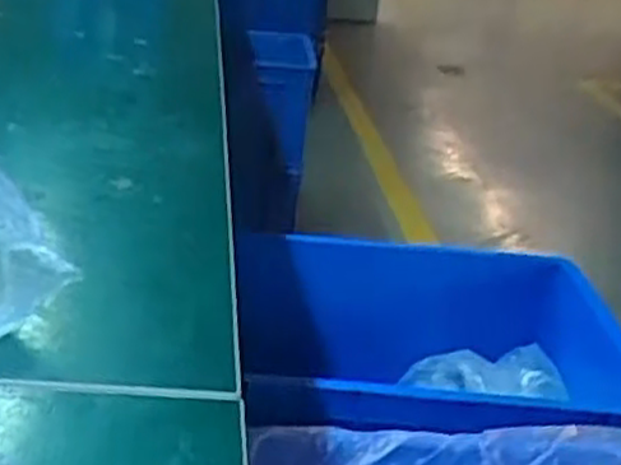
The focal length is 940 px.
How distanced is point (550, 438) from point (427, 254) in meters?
0.416

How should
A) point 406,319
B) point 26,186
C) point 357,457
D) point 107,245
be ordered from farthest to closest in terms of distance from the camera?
1. point 406,319
2. point 357,457
3. point 26,186
4. point 107,245

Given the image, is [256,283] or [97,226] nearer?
[97,226]

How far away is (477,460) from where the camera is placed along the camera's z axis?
0.934 meters

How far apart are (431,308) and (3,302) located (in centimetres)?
96.9

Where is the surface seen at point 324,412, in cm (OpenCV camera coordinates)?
(1.4, 18.7, 97.6)

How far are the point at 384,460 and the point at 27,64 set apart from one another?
1.794 ft

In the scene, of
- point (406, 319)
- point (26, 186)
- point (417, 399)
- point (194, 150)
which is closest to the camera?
point (26, 186)

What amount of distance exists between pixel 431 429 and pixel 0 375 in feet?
2.001

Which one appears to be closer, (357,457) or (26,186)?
(26,186)

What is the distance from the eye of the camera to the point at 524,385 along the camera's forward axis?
1316 mm

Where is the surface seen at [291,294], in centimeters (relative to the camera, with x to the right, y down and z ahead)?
(-2.6, 8.4, 127.3)

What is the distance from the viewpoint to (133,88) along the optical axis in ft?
2.784

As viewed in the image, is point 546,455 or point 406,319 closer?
point 546,455

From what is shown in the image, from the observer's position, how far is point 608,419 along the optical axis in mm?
1004

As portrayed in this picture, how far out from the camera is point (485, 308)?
1.403 meters

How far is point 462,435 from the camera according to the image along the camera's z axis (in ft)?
3.093

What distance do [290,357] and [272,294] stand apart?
0.110 meters

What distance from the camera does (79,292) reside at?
480 mm

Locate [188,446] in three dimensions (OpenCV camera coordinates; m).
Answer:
(-0.052, 0.092, 0.396)

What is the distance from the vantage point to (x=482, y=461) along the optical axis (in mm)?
933

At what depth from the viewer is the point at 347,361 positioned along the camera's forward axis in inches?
54.46

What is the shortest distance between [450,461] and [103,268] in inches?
20.65
